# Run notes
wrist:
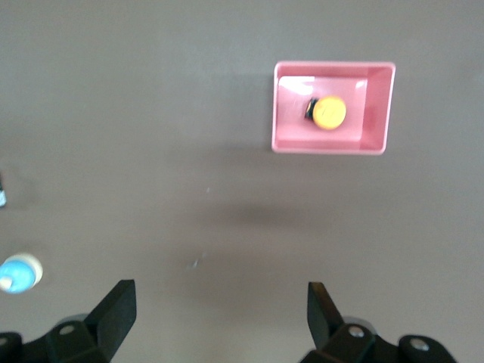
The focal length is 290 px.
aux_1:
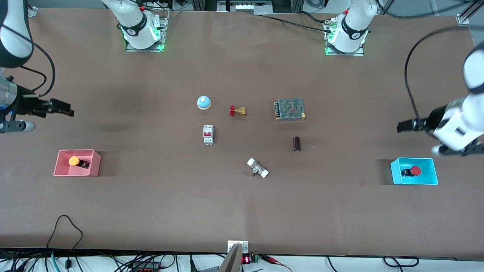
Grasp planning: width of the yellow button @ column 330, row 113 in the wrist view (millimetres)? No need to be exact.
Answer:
approximately 39 millimetres
